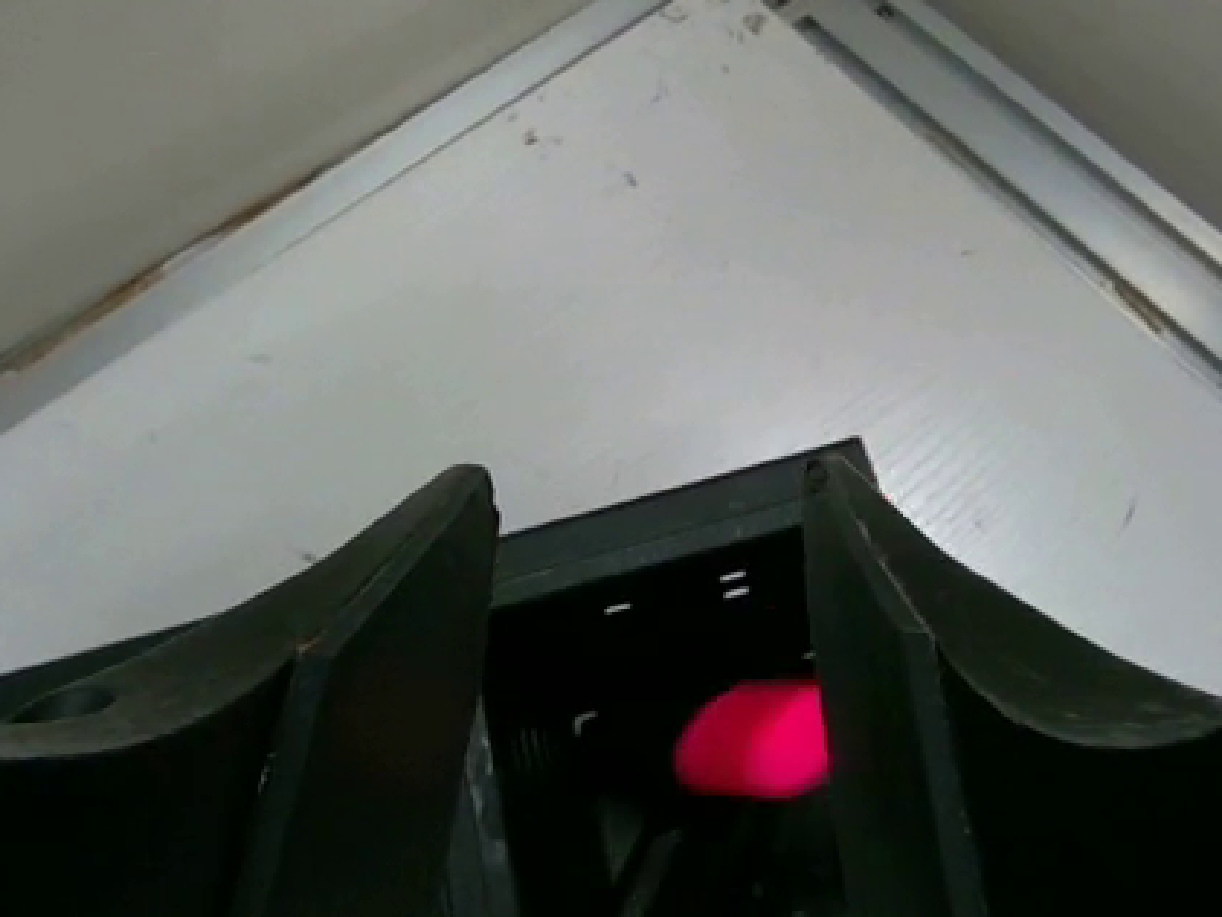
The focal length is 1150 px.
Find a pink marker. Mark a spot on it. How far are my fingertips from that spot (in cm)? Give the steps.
Where the fingertips would meet: pixel (647, 487), depth ≈ 14.9 cm
Pink marker: pixel (750, 744), depth ≈ 21.9 cm
Forward = object depth − fingertip depth = 21.9 − 14.9 = 7.0 cm
Right of the fingertips ≈ 1.7 cm
Down from the fingertips ≈ 5.8 cm
Straight-line distance = √(forward² + right² + down²) = √(7.0² + 1.7² + 5.8²) = 9.2 cm
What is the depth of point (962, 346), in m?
0.39
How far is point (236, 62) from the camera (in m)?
0.42
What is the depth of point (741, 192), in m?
0.42
